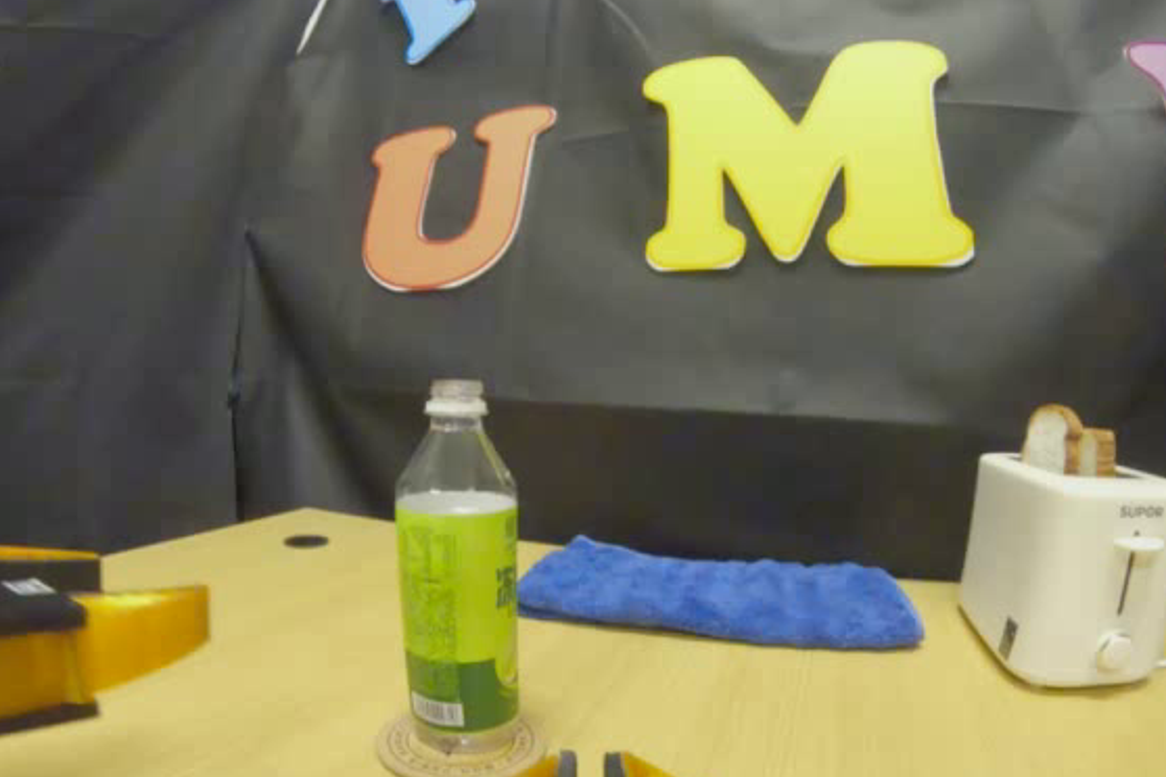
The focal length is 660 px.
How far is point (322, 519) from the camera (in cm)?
89.0
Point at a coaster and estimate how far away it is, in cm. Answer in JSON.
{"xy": [460, 771], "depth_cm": 30.5}
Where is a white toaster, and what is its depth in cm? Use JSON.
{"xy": [1073, 537], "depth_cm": 35.4}
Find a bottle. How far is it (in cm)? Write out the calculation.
Pixel: (452, 506)
Opposite edges: (400, 567), (515, 567)
Size in the image = 515 - 400 = 115 px
Real size ~ 5.4 cm
Distance = focal length * real size / size in the image = 660 * 5.4 / 115 = 31.0 cm
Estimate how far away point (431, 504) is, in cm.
29.2
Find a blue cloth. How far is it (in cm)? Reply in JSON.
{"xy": [730, 600], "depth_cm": 55.2}
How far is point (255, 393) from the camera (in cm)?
99.8
